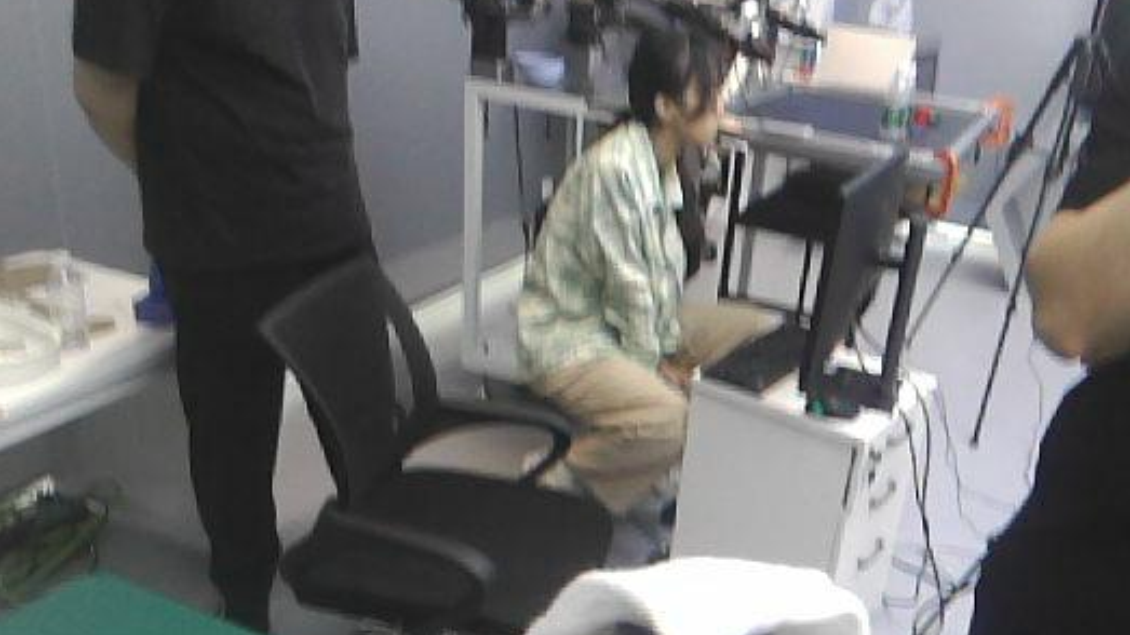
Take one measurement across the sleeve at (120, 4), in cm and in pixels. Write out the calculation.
Real size ~ 14.1 cm
Edge pixels: (74, 2), (166, 7)
Size in pixels = sqrt((166 - 74)**2 + (7 - 2)**2) = 92 px
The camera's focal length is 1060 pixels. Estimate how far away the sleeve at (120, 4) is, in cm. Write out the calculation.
Distance = focal length * real size / size in pixels = 1060 * 14.1 / 92 = 162.5 cm
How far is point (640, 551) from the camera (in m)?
2.641
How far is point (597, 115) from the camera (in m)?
2.733
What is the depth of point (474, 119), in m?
2.917
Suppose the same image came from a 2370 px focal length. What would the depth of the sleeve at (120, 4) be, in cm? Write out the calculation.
Distance = focal length * real size / size in pixels = 2370 * 14.1 / 92 = 363.2 cm
